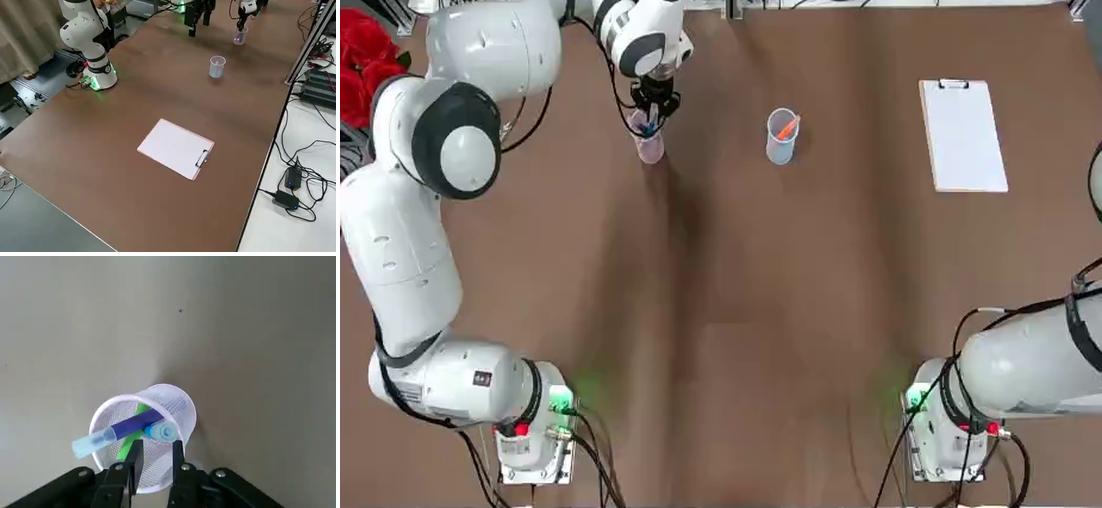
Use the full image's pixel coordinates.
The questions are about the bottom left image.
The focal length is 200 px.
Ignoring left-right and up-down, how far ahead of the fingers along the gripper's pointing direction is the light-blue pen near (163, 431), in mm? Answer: 32 mm
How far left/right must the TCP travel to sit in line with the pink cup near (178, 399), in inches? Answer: 0.7 in right
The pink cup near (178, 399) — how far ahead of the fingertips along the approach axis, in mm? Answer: 69 mm
